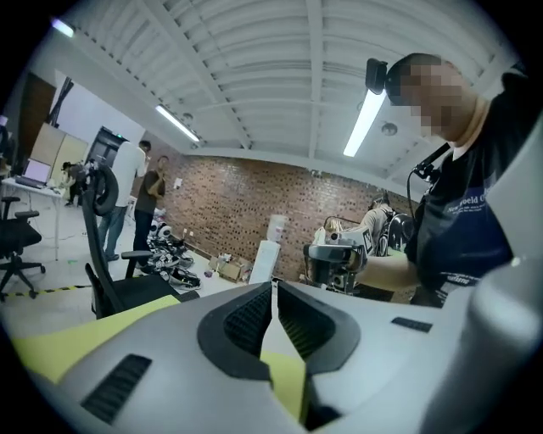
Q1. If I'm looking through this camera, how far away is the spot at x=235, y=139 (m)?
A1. I'd say 2.949 m.

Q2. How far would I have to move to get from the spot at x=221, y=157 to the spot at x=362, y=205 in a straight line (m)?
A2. Approximately 3.554 m.

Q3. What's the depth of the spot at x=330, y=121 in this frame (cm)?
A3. Maybe 172.2 cm.

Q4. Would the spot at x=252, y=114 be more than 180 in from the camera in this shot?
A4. No

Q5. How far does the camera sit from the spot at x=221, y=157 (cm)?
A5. Somewhere near 307.8 cm.

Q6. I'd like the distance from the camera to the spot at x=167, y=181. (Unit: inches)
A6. 133.0 in from the camera.

